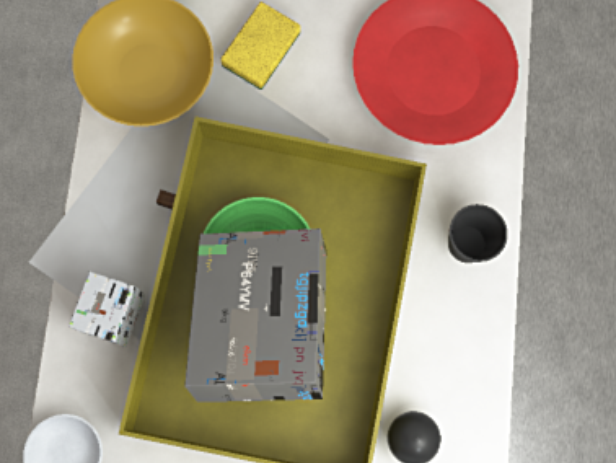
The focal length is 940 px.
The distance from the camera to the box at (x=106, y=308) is 113.0 cm.
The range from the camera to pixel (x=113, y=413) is 119.2 cm.
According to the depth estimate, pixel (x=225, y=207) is 119.6 cm from the camera.
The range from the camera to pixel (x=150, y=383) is 119.6 cm.
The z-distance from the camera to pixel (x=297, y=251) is 111.4 cm.
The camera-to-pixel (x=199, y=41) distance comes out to 126.0 cm.
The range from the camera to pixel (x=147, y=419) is 118.8 cm.
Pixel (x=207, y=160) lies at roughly 125.4 cm from the camera.
